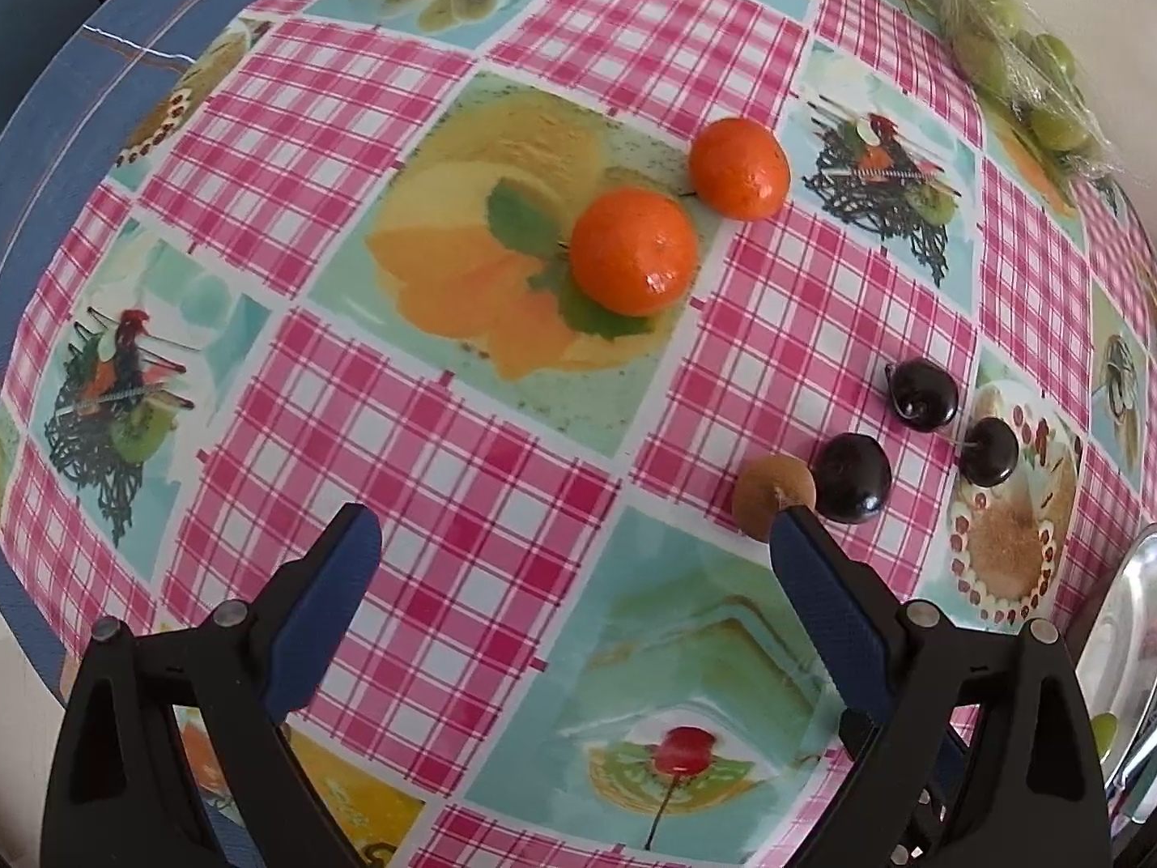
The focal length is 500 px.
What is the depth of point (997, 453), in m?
0.139
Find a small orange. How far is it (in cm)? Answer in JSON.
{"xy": [635, 240], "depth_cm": 13.0}
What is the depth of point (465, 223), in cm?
16.0
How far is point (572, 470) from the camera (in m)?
0.144
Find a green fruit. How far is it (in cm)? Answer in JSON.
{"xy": [150, 431], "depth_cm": 13.2}
